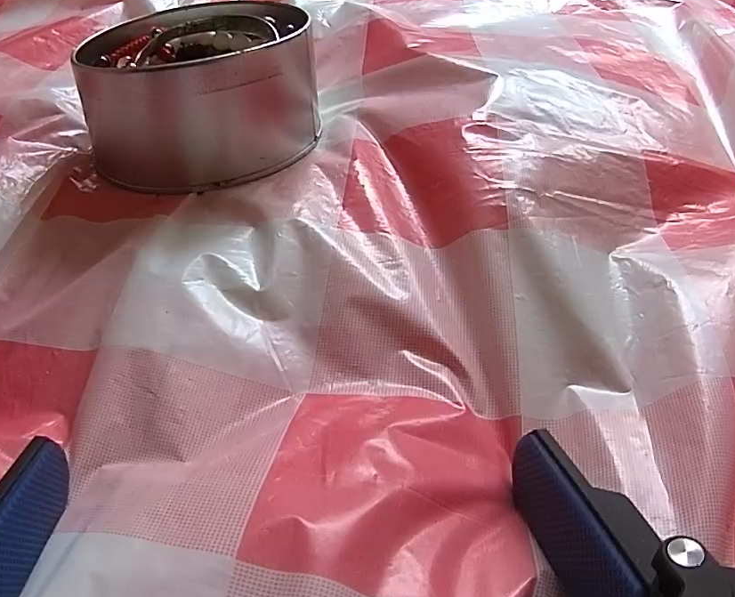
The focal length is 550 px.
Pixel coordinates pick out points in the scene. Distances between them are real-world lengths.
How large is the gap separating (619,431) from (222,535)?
0.092 m

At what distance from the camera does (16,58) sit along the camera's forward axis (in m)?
0.230

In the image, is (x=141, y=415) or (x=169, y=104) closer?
(x=141, y=415)

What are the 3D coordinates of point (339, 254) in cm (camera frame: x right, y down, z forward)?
(-0.8, -1.2, 15.7)

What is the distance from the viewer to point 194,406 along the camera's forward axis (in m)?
0.123

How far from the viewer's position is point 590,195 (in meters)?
0.172

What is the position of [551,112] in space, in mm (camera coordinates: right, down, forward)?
(74, -72, 199)

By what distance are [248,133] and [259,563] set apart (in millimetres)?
141

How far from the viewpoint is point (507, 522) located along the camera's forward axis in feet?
0.345

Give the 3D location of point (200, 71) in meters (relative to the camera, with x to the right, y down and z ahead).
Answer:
(-0.052, -0.074, 0.161)

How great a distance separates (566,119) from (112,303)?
6.90 inches

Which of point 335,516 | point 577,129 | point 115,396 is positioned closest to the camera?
point 335,516

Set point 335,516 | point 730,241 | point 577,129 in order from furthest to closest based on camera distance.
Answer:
point 577,129
point 730,241
point 335,516

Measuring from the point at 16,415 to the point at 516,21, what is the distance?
0.305m

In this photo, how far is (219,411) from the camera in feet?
0.403

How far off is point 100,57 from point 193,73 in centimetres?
6.6

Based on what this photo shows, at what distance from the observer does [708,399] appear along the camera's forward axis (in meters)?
0.121

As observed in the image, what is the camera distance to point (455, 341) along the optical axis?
0.140 metres

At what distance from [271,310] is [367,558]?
71 mm

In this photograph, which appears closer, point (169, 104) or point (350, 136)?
point (169, 104)

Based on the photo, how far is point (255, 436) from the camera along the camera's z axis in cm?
11.9

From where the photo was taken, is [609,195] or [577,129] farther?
[577,129]

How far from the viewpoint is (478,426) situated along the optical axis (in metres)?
0.124
